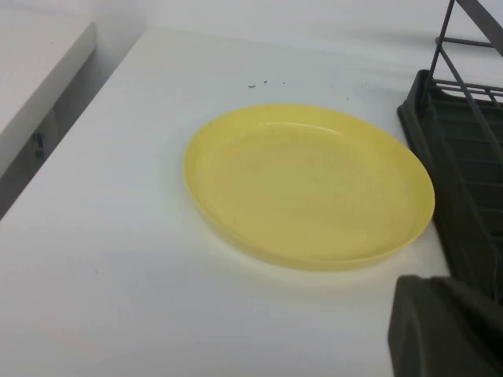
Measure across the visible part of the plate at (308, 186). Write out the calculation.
True size ≈ 19.1 cm
Edge pixels: (184, 164), (432, 211)
Size in pixels = √((432 - 184)² + (211 - 164)²) = 252 px
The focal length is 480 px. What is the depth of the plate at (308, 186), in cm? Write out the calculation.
Depth = focal length · true size / size in pixels = 480 · 19.1 / 252 = 36.4 cm
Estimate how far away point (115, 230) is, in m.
0.324
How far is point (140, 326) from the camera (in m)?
0.272
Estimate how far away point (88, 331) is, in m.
0.267
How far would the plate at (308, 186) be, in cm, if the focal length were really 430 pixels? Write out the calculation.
Depth = focal length · true size / size in pixels = 430 · 19.1 / 252 = 32.6 cm
